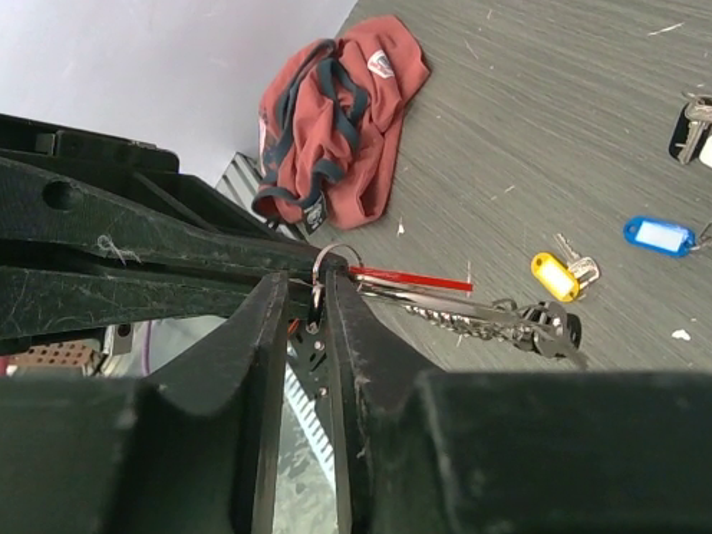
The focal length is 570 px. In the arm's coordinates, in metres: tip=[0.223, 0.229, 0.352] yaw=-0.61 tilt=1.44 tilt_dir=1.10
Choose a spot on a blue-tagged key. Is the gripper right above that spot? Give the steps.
Blue-tagged key: at (671, 239)
Where the gripper would land: (322, 289)
Gap right in the image ≈ 0.022 m
Gap up in the image ≈ 0.118 m
Image right, in the arm's axes = (cos(yaw), sin(yaw)) = (cos(-0.61), sin(-0.61)) = (0.820, -0.573)
Image up, in the arm's axes = (-sin(yaw), cos(yaw)) = (0.573, 0.820)
Move = gap right * image right + gap up * image up = 0.022 * (0.820, -0.573) + 0.118 * (0.573, 0.820) = (0.086, 0.084) m
Goal = tip + move = (0.223, 0.229) + (0.086, 0.084) = (0.309, 0.313) m
Length of the move = sqrt(0.086^2 + 0.084^2) = 0.120 m
Lined up (within 0.02 m)? 0.120 >= 0.02, so no
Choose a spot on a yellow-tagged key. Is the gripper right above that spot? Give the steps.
Yellow-tagged key: at (549, 270)
Where the gripper would land: (322, 289)
Gap right in the image ≈ -0.068 m (measured parallel to the ground, though from here the point appears right of the landing spot)
Gap up in the image ≈ 0.123 m
Image right, in the arm's axes = (cos(yaw), sin(yaw)) = (cos(-0.61), sin(-0.61)) = (0.820, -0.573)
Image up, in the arm's axes = (-sin(yaw), cos(yaw)) = (0.573, 0.820)
Move = gap right * image right + gap up * image up = -0.068 * (0.820, -0.573) + 0.123 * (0.573, 0.820) = (0.015, 0.140) m
Goal = tip + move = (0.223, 0.229) + (0.015, 0.140) = (0.238, 0.369) m
Length of the move = sqrt(0.015^2 + 0.140^2) = 0.141 m
Lined up (within 0.02 m)? 0.141 >= 0.02, so no
